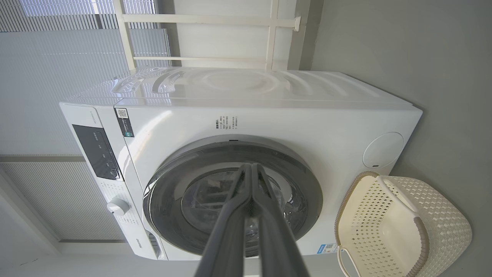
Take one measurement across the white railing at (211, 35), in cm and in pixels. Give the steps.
Physical span ≈ 76.6 cm
Edge pixels: (120, 35), (275, 35)
Apparent span = 275 − 120 = 155 px
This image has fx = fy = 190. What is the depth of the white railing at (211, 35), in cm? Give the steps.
Depth = focal length × physical span ÷ apparent span = 190 × 76.6 ÷ 155 = 93.9 cm
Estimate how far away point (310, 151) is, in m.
0.426
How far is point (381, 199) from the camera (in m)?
0.490
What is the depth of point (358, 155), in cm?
44.0
